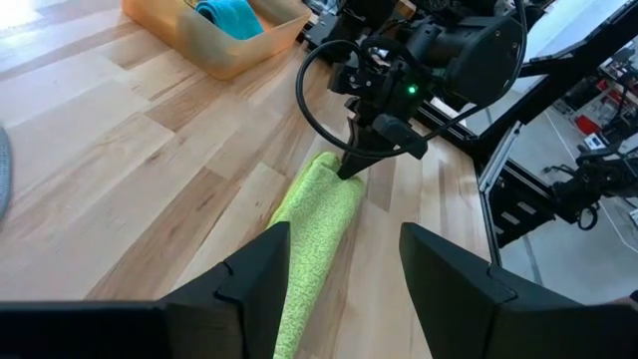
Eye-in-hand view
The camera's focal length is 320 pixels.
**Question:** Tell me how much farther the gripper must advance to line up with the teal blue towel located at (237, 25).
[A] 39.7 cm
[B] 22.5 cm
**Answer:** A

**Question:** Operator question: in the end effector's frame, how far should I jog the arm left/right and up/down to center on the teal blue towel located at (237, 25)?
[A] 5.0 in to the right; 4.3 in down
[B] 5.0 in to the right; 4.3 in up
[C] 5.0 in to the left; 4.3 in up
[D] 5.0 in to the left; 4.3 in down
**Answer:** C

